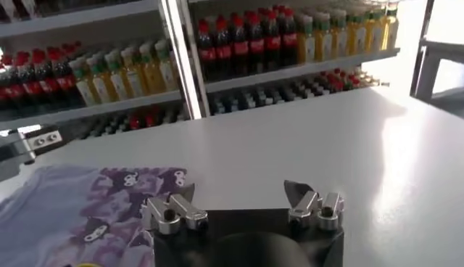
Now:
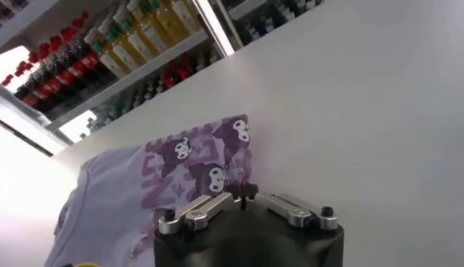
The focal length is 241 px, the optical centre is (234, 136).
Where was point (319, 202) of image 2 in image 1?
hidden
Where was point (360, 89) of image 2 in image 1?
[268, 170]
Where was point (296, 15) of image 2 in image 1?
[256, 105]
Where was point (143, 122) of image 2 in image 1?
[102, 151]
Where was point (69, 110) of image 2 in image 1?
[18, 118]
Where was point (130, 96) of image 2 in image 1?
[91, 124]
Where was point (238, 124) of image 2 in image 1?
[178, 173]
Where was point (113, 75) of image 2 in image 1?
[83, 100]
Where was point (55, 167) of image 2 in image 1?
out of view
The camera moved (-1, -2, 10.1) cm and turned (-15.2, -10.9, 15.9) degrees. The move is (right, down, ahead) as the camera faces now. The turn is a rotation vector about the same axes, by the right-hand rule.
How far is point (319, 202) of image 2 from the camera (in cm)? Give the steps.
Match in image 1: hidden, so can't triangulate
Depth: about 18.4 cm
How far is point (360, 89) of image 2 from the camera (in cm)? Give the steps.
Match in image 1: (268, 170)
Lens distortion: small
Corrected for the turn = (268, 170) rotated by (15.2, 10.9, -15.9) degrees = (316, 89)
Parallax in x = 316 - 360 = -44 px
Pixels from centre = 316 - 234 = 82 px
Depth = (focal length * move right - pixels from centre * move ahead) / parallax = (241 * (-1) - 82 * 10.1) / (-44) = (-241 - 828.2) / (-44) = -1069.2 / (-44) = 24.3 cm
